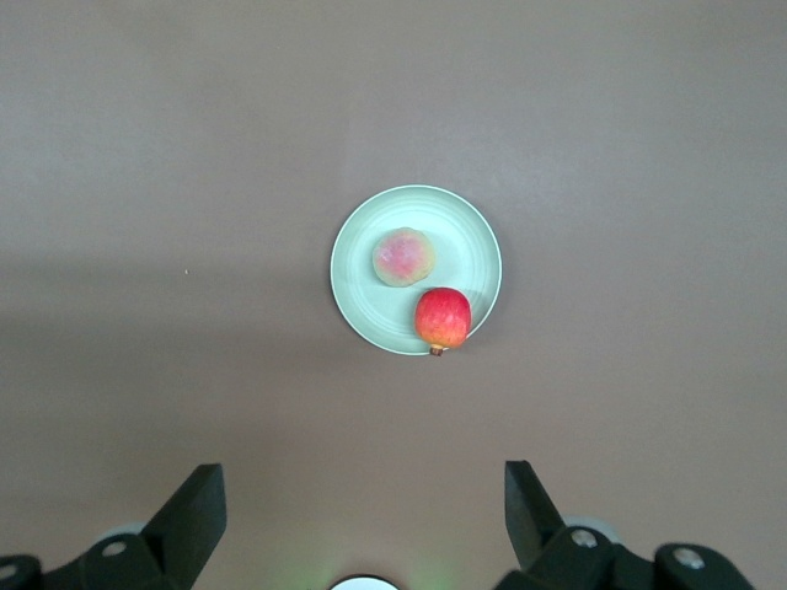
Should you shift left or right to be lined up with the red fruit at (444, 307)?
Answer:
right
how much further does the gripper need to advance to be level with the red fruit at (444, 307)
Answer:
~16.6 inches
